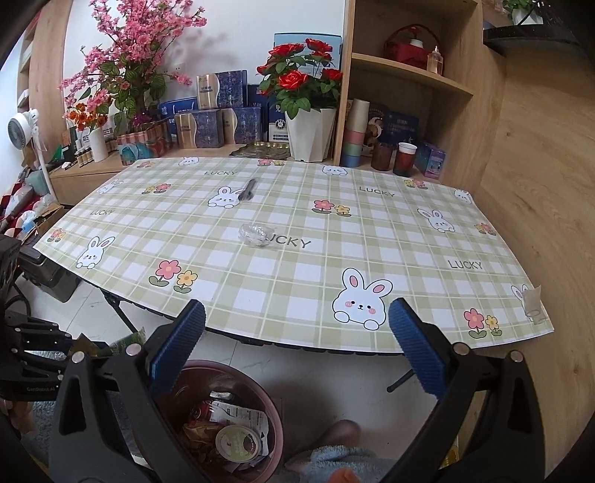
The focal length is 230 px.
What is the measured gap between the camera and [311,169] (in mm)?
628

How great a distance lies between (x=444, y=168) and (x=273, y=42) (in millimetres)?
896

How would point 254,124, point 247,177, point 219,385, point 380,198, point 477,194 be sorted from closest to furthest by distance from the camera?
1. point 219,385
2. point 380,198
3. point 247,177
4. point 477,194
5. point 254,124

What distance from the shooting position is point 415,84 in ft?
2.41

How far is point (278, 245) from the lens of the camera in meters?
0.36

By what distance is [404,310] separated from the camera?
0.10m

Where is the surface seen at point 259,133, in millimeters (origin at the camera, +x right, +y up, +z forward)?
(-160, 438, 878)

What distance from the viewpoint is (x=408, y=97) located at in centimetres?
78.4

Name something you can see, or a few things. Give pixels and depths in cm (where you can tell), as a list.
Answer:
- tabletop (409,245): 38.3 cm
- round foil-lidded cup (238,440)
- crumpled clear plastic film (254,234)
- small black fork-like utensil (247,190): 50.1 cm

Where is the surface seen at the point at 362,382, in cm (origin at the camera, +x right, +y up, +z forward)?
(21.1, -47.0, 61.9)

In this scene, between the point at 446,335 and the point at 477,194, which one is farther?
the point at 477,194

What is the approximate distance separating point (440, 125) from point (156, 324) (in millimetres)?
1369

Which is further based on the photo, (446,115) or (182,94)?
(182,94)

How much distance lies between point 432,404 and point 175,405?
76.6 centimetres

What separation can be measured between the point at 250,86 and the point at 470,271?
0.98 meters

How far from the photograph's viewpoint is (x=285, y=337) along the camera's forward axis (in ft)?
0.79

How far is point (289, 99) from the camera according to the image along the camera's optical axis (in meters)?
0.57

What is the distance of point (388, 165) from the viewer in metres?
0.74
